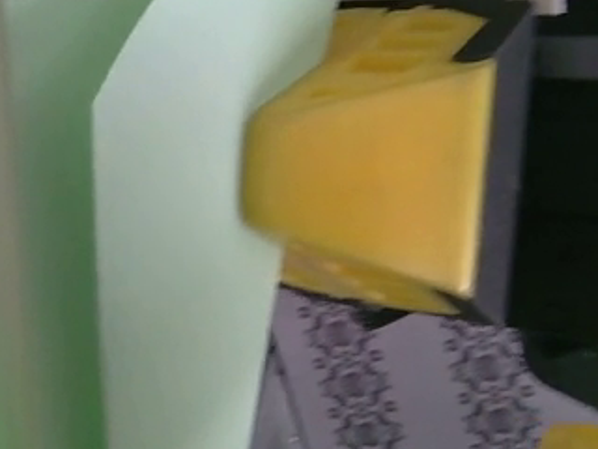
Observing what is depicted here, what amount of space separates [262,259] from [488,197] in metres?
0.032

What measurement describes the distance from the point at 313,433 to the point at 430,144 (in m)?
0.764

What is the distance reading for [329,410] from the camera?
31.95 inches

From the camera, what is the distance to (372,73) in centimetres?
9.3

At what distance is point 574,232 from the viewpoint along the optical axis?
0.140 metres

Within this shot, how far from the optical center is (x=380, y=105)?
89mm

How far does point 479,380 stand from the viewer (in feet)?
2.622

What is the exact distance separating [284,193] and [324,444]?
2.559 feet

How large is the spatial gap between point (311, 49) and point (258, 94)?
12 mm

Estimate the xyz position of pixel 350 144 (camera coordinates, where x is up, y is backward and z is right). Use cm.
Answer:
(0.9, -8.8, 0.6)

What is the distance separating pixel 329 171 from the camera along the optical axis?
0.288 feet

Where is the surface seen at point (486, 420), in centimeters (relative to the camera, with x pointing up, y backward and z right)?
(-20.1, -80.7, 19.1)

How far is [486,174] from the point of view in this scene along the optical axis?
0.326ft

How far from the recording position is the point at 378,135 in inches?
3.52

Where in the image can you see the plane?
[163,107]
